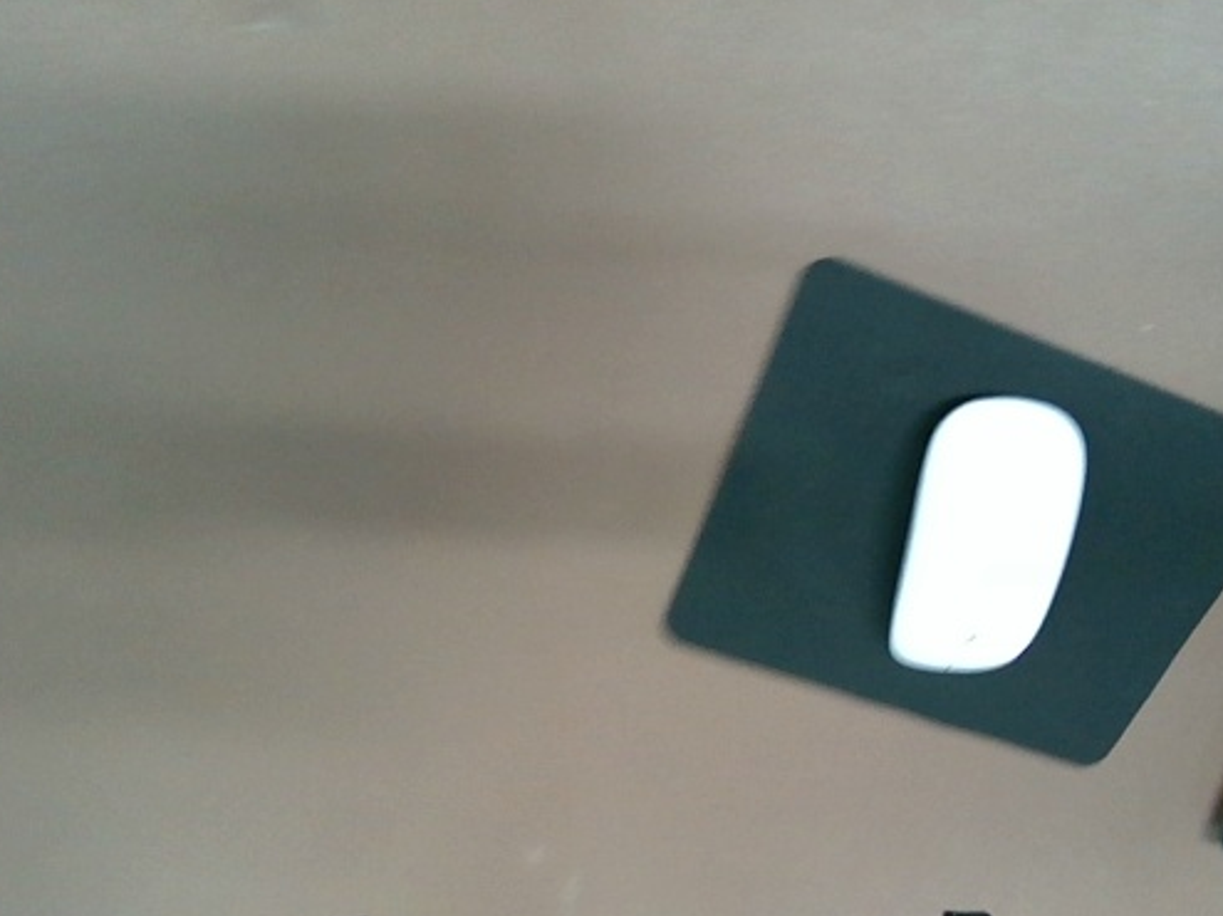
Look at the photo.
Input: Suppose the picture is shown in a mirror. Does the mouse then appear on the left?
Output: Yes.
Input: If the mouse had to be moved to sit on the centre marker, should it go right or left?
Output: Left.
